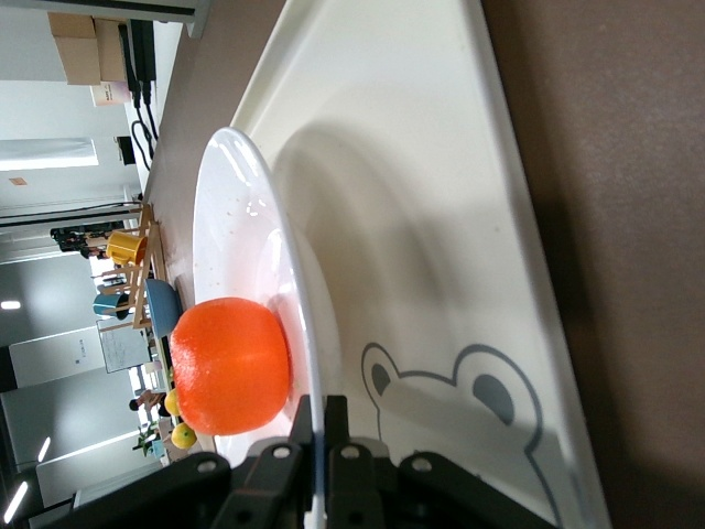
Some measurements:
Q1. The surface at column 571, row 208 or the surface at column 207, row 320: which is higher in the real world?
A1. the surface at column 207, row 320

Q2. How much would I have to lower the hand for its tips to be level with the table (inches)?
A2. about 1.6 inches

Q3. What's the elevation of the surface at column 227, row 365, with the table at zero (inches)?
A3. about 2.5 inches

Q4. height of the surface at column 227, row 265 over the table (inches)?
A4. about 1.4 inches

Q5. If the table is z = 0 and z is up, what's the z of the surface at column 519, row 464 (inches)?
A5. about 0.0 inches

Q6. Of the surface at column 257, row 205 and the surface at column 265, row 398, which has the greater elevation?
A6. the surface at column 265, row 398

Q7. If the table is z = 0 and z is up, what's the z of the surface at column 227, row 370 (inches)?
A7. about 2.5 inches

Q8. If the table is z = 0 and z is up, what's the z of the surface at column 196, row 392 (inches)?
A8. about 3.1 inches

